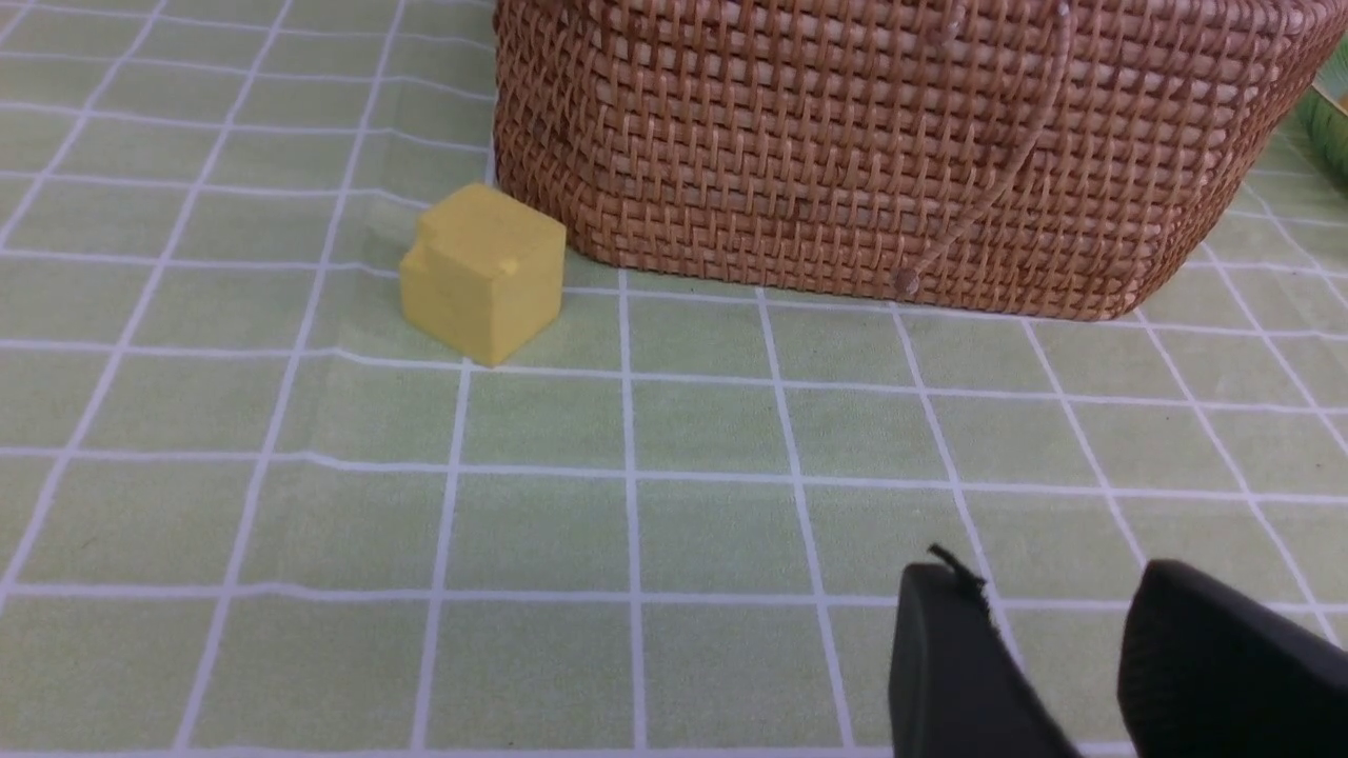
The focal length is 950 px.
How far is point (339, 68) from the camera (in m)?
0.39
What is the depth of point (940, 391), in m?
0.31
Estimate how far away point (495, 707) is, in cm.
21.1
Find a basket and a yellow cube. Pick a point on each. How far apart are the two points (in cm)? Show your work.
Basket: at (956, 154), depth ≈ 29.3 cm
Yellow cube: at (479, 272), depth ≈ 26.2 cm
Gap in the image plane ≈ 14.6 cm
Depth gap = 29.3 − 26.2 = 3.1 cm
Straight-line distance = √(gap in the image plane² + depth gap²) = √(14.6² + 3.1²) = 14.9 cm
